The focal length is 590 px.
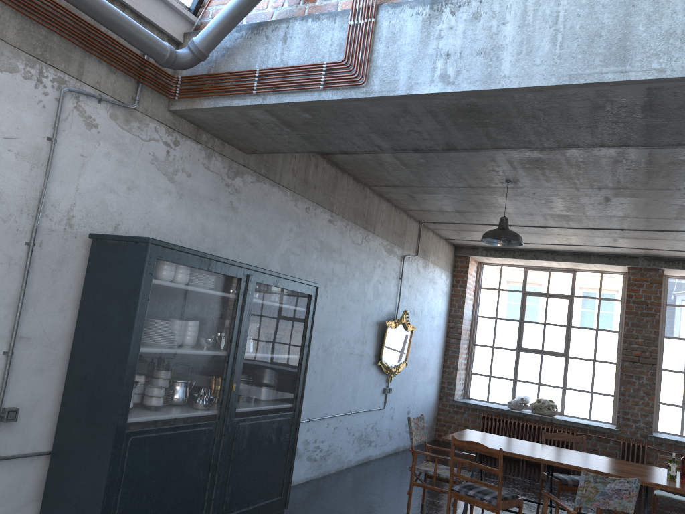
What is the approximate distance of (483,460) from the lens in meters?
10.2

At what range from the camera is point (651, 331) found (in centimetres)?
1037

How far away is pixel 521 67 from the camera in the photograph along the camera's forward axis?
11.6ft

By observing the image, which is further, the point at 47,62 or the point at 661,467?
the point at 661,467

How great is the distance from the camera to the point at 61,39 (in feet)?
12.8

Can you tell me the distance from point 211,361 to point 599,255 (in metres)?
8.52

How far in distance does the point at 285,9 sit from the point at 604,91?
8.05ft

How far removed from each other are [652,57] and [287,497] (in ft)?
15.6

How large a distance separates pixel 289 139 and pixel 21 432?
2985mm

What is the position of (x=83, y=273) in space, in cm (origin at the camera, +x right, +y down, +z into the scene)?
(-183, 12, 419)

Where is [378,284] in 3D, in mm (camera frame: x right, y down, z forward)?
(541, 412, 8810)

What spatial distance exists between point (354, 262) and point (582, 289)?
592cm

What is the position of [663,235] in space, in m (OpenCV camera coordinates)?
(4.75, -0.32, 8.76)

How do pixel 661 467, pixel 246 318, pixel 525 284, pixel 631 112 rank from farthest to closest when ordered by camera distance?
pixel 525 284, pixel 661 467, pixel 246 318, pixel 631 112

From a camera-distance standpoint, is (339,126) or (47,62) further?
(339,126)

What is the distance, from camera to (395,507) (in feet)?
21.7

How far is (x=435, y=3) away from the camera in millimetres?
3876

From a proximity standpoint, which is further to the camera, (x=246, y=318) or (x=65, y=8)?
(x=246, y=318)

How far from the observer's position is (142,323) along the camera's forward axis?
3.93 meters

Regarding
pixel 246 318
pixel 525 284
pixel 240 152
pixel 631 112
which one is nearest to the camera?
pixel 631 112

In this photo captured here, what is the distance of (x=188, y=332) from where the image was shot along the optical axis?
437 centimetres

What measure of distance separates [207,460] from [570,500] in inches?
226

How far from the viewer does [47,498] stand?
3.93m
